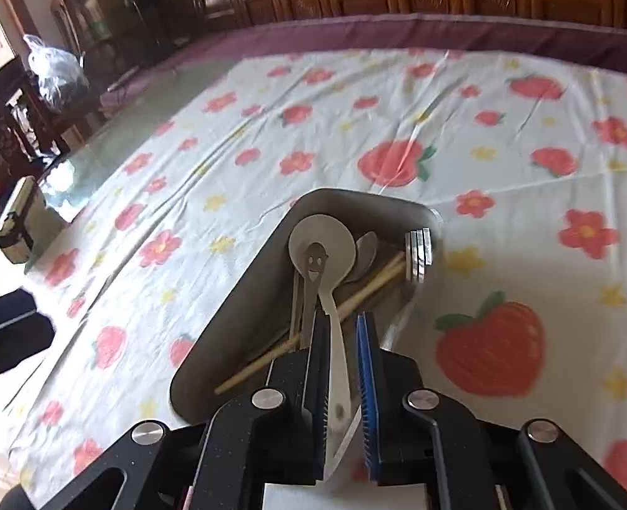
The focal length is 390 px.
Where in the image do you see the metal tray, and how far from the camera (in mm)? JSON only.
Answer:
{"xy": [243, 284], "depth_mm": 274}

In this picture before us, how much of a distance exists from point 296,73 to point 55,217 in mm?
495

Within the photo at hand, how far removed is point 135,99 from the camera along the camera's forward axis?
2.749ft

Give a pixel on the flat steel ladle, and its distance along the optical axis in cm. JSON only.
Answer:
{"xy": [321, 284], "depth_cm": 29.8}

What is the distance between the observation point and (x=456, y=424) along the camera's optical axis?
0.07 metres

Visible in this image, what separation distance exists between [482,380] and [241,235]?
0.26m

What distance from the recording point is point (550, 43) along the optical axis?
710mm

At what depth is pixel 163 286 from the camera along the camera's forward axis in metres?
0.37

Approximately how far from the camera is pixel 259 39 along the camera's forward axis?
4.030 feet

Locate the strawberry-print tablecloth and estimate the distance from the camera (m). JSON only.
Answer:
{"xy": [593, 184], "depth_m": 0.296}

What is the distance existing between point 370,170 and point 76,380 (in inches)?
14.84

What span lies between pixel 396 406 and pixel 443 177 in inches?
12.46

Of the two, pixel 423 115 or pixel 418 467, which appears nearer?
pixel 418 467

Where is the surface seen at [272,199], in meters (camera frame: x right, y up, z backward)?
(-0.044, 0.059, -0.408)

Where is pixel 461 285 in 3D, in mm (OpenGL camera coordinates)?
(112, -24, -279)

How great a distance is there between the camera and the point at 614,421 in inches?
6.86

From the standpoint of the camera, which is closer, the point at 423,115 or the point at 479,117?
the point at 479,117

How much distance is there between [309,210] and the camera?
0.32 meters

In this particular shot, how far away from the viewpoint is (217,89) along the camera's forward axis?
2.245 feet

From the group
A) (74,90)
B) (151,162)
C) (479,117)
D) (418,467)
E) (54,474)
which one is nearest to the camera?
(418,467)
